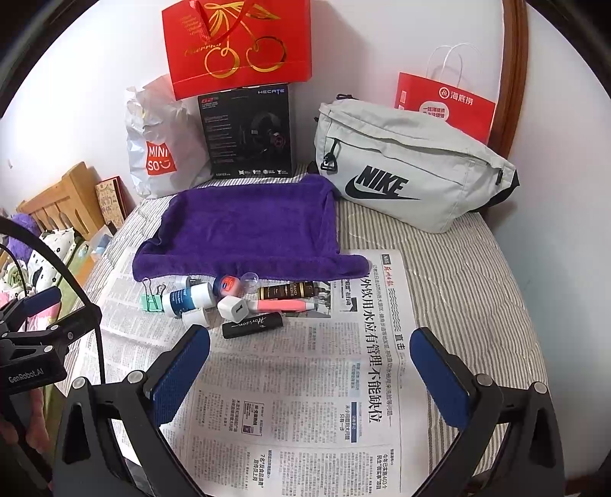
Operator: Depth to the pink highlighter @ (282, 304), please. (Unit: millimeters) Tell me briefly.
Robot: The camera is separated from the pink highlighter @ (282, 304) by 307 mm.
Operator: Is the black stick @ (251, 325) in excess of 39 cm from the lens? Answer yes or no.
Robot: no
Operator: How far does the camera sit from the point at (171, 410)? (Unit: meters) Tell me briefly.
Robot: The distance from the camera to the point at (171, 410) is 0.062 m.
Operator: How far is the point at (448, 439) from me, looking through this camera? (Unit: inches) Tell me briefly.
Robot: The distance between the lens and the point at (448, 439) is 7.1 in.
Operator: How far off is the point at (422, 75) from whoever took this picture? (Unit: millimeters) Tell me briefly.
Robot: The z-distance from the camera to the point at (422, 75) is 390 mm.
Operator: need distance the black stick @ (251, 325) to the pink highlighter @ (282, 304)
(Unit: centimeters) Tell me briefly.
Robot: distance from the black stick @ (251, 325) to the pink highlighter @ (282, 304) is roughly 5.0 cm
